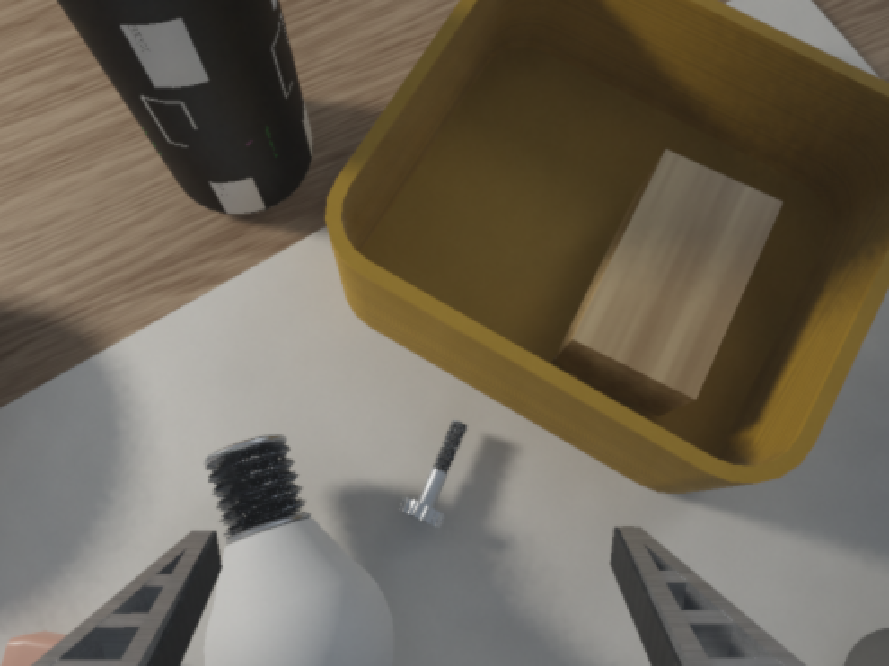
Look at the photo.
Lining my fingers up with the point at column 334, row 239 takes a sideways move of two centimetres to the left.
Straight-line range from the fingertips to the can at column 194, row 63: thirteen centimetres.
Centering the tool tip on the block at column 668, row 286 calls for a sideways translation of eight centimetres to the right.
From the end effector fingertips to the bin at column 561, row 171 it is seventeen centimetres.
Going by the hand-eye camera, the hand must shift toward the bulb down.
Getting the fingertips onto the point at column 566, row 230 requires moving five centimetres to the right, three centimetres up and fifteen centimetres forward.
Per the wrist feed, pointing the jaws at the block at column 668, row 286 needs a move up.
The lateral correction needed for the bulb is to the left.
